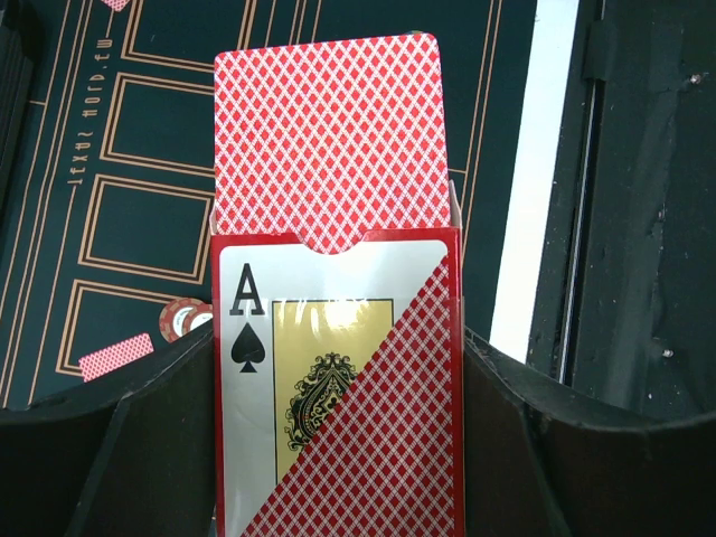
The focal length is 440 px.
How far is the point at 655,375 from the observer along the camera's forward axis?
0.37 meters

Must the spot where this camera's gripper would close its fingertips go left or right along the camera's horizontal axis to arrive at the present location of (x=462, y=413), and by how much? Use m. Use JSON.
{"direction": "right", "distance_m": 0.031}

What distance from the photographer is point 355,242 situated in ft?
0.38

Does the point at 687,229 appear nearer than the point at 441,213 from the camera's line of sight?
No

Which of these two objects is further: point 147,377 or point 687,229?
point 687,229

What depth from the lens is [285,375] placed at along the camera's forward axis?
92 millimetres

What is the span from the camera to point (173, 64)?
381mm

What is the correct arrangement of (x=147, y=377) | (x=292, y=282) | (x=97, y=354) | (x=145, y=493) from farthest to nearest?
(x=97, y=354), (x=292, y=282), (x=147, y=377), (x=145, y=493)

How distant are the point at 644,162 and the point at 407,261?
14.65 inches

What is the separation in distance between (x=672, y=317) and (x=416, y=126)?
1.204 ft

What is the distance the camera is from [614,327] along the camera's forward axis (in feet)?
1.22

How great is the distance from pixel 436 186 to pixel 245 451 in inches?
3.47

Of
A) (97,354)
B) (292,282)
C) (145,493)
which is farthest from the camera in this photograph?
(97,354)

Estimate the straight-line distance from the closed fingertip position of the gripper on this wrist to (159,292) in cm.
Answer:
27.1

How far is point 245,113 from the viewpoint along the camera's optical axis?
12.1cm

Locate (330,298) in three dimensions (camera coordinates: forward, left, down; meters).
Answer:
(0.113, 0.006, 0.006)

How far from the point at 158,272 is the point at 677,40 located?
498 millimetres

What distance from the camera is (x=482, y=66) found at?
384mm

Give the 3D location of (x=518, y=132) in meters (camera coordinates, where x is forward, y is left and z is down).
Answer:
(0.381, -0.142, -0.123)

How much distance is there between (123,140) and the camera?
14.81 inches

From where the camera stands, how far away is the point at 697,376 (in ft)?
1.21

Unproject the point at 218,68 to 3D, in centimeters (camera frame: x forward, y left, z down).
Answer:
(12.3, 3.8, -5.7)

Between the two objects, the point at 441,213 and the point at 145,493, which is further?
the point at 441,213

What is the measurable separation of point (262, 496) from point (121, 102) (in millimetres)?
411

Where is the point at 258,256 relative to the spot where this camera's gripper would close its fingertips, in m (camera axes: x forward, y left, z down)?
(-0.034, 0.020, -0.021)

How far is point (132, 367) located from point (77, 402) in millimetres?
22

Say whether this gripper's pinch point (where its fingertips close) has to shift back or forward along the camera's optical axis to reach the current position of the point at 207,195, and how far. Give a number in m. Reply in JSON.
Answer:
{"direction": "forward", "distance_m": 0.225}
